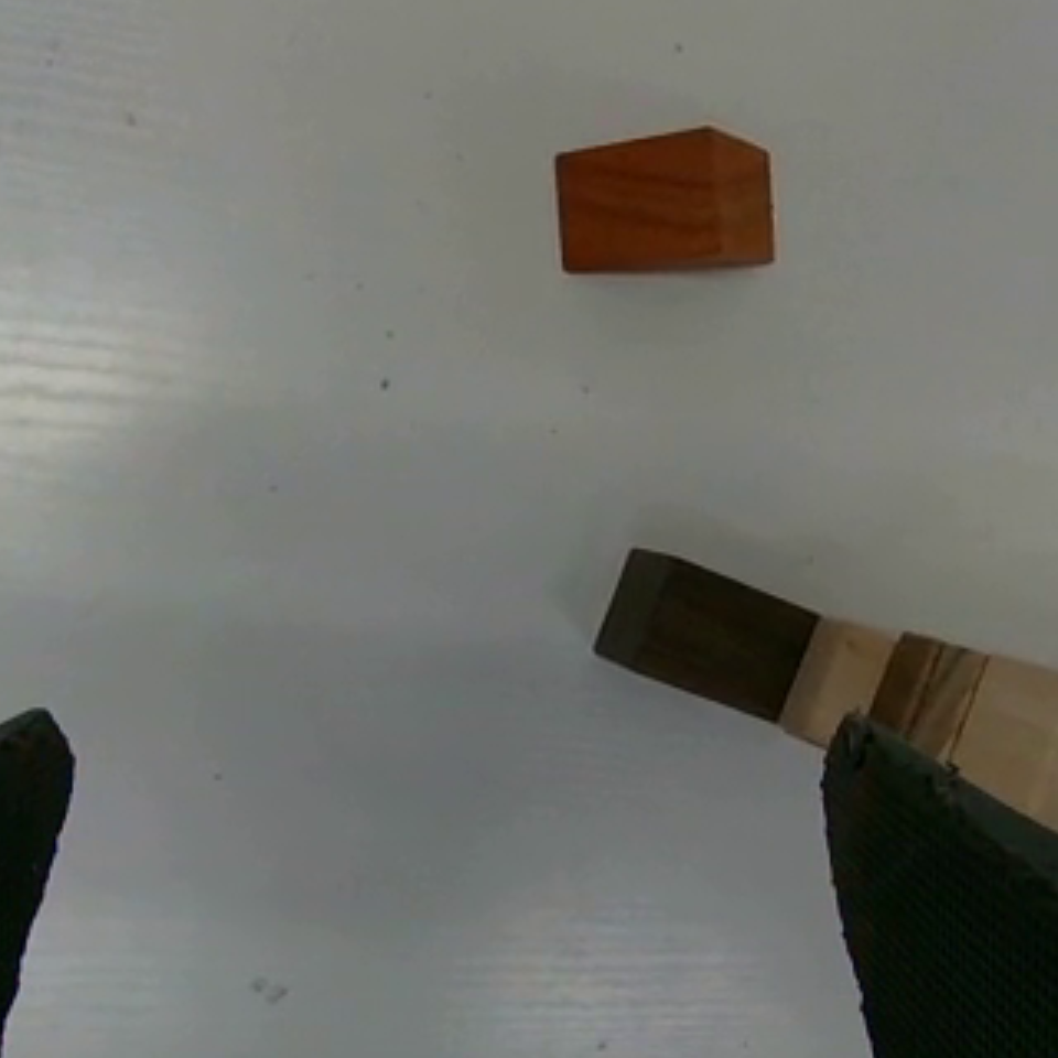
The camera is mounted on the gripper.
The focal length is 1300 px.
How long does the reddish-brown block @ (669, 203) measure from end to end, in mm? That's around 54 millimetres.
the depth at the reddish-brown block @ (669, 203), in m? It's roughly 0.311 metres from the lens.
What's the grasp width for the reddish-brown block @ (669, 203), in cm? It's about 3.1 centimetres across.
